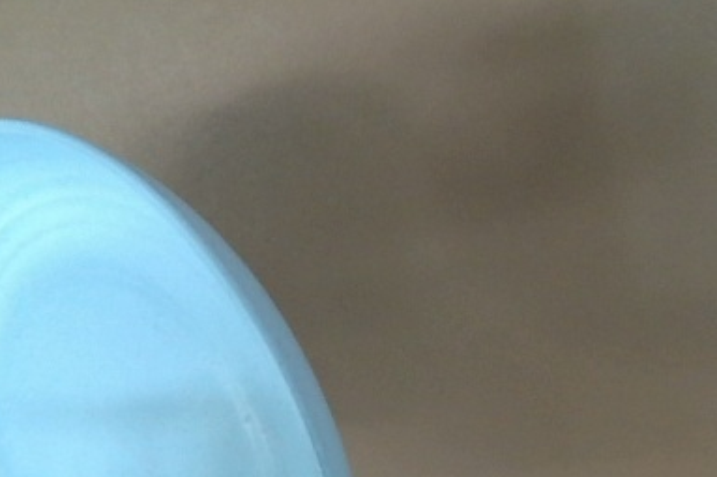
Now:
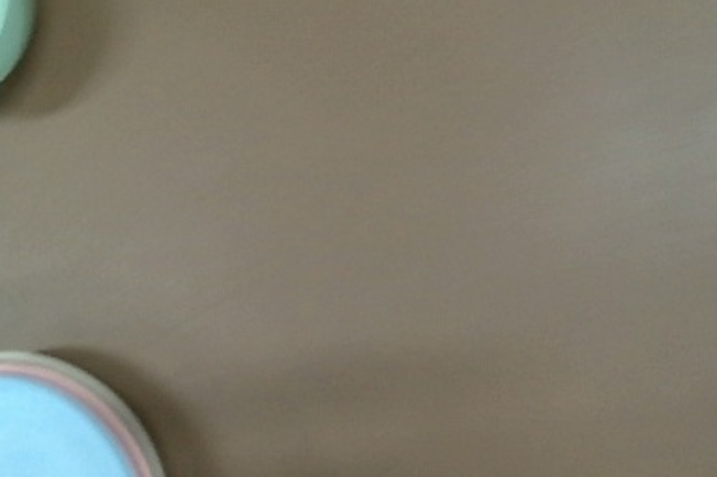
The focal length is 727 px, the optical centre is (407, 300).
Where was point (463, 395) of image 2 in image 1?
[378, 311]
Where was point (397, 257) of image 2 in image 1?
[293, 185]
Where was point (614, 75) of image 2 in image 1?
out of view
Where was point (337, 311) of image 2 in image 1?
[251, 239]
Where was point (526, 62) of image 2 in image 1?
out of view
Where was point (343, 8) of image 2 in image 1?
out of view
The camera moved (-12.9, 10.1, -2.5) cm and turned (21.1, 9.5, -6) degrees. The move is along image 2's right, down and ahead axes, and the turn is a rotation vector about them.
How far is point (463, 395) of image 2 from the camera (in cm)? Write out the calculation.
In image 1: (378, 311)
Lens distortion: small
Without the rotation = (378, 311) rotated by (-21.1, -9.5, 6) degrees = (231, 586)
Shift in x = 231 - 463 = -232 px
Pixels from centre = 231 - 407 = -176 px
Depth = (focal length × move right - pixels from centre × move ahead) / shift = (727 × (-12.9) - (-176) × (-2.5)) / (-232) = (-9378.3 - 440) / (-232) = -9818.3 / (-232) = 42.3 cm
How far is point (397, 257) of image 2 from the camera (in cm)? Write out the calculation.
In image 1: (293, 185)
Lens distortion: small
Without the rotation = (293, 185) rotated by (-21.1, -9.5, 6) degrees = (162, 438)
Shift in x = 162 - 397 = -235 px
Pixels from centre = 162 - 407 = -245 px
Depth = (focal length × move right - pixels from centre × move ahead) / shift = (727 × (-12.9) - (-245) × (-2.5)) / (-235) = (-9378.3 - 612.5) / (-235) = -9990.8 / (-235) = 42.5 cm
